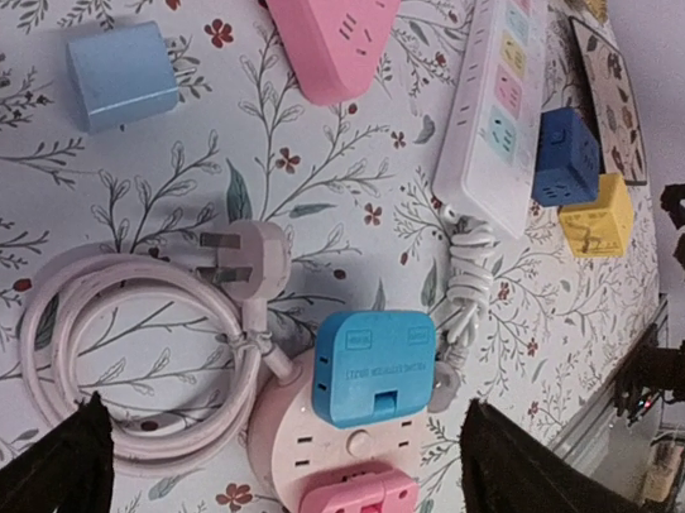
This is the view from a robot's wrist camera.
<question>Splitting the image down the middle, would the right piece hold less or more of the white power strip socket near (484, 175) than the left piece?</question>
<answer>More</answer>
<question>Counting everything to the gripper's left as seen by the camera, is the blue cube plug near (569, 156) one of the things counted?</question>
<answer>No</answer>
<question>Is the white power strip socket neither left of the centre nor in the exact middle of the photo?</question>
<answer>Yes</answer>
<question>Measuring sideways from the blue cube plug, which edge of the frame, left or right, could a ruler reach in the shortest distance?</question>
<answer>Right</answer>
